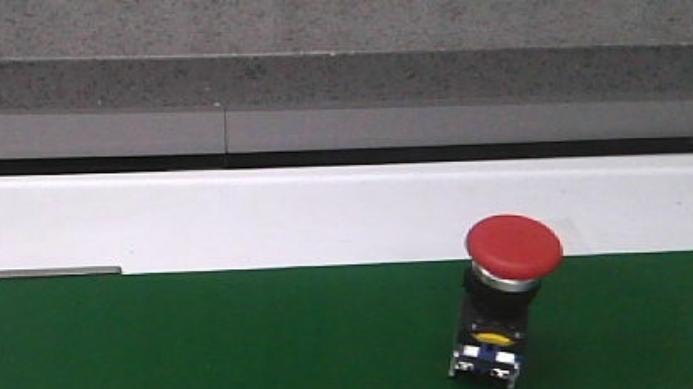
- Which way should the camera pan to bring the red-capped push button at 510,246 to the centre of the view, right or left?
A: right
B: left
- A
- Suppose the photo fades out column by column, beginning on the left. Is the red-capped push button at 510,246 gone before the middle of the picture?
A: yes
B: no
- B
